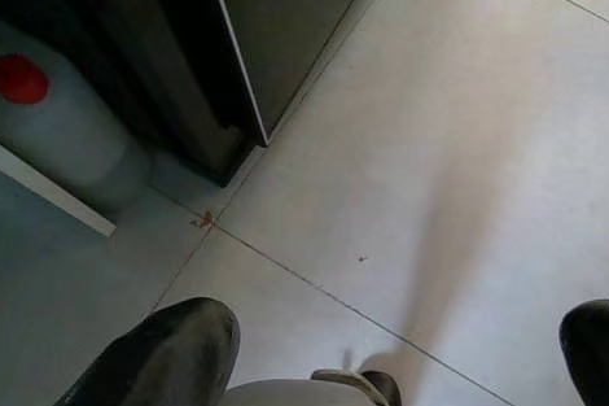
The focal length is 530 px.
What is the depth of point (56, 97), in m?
0.51
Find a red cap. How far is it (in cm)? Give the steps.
Location: (16, 75)
Endpoints: (2, 95), (34, 63)
Size in the image = sqrt((34 - 2)**2 + (95 - 63)**2) = 45 px
True size ~ 4.1 cm
Distance from the camera = focal length * true size / size in the image = 530 * 4.1 / 45 = 48.3 cm
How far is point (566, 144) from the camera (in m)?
0.73
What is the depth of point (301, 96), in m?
0.73
